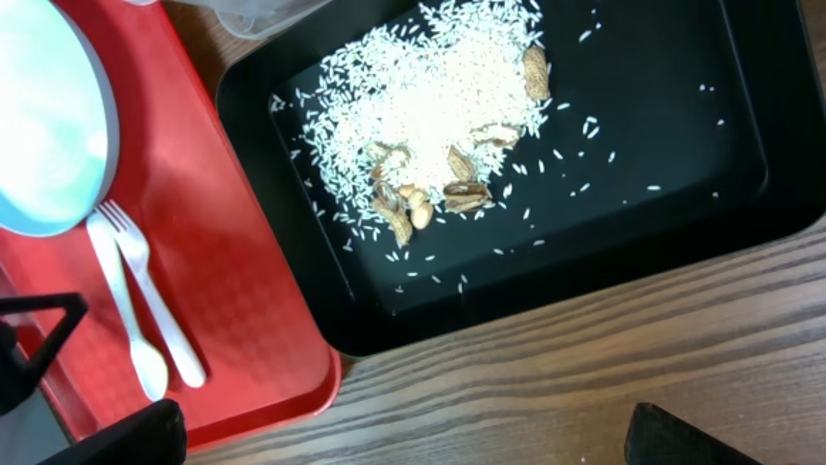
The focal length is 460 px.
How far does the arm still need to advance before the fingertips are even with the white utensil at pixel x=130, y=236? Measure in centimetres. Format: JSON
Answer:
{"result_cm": 24.9}
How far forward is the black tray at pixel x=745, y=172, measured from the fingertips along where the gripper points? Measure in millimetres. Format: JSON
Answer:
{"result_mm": 160}
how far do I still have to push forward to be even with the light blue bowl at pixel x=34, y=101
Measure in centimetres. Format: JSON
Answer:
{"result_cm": 28.5}
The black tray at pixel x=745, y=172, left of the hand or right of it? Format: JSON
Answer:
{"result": "right"}
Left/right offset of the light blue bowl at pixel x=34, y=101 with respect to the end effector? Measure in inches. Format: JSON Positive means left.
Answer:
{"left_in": 11.0}
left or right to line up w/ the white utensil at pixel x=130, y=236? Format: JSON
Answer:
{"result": "left"}
